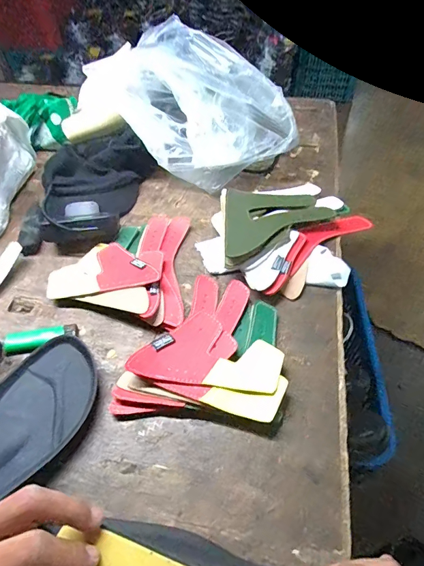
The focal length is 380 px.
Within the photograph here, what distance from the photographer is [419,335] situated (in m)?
1.226

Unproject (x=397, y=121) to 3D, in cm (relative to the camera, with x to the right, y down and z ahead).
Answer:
(90.5, -78.9, 185.0)

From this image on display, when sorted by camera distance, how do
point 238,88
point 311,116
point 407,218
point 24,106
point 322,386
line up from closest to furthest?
1. point 322,386
2. point 238,88
3. point 24,106
4. point 311,116
5. point 407,218

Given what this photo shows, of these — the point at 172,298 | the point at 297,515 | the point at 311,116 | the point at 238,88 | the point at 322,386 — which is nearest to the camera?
the point at 297,515

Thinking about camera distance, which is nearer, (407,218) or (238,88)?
(238,88)

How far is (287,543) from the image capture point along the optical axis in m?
0.311

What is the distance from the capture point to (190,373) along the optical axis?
38.8 centimetres

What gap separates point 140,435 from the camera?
372 millimetres

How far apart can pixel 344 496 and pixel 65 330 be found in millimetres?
329

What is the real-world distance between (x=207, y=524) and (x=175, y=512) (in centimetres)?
2.9

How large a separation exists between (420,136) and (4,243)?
1.882 metres

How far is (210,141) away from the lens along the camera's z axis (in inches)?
21.44

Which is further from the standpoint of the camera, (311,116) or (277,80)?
(277,80)

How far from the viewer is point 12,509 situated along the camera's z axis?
22.4 centimetres

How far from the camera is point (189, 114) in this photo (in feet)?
1.836

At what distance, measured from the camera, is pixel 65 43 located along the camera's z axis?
184.2 centimetres

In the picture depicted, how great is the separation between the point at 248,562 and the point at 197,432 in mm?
112

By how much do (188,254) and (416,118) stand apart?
5.747 feet

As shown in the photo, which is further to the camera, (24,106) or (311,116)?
(311,116)

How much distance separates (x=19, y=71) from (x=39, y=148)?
4.970 ft

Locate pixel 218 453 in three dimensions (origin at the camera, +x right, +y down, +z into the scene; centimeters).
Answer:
(0.6, 16.1, 35.9)

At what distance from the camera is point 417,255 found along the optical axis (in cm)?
141.6

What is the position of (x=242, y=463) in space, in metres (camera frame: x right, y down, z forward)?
(0.028, 0.168, 0.353)
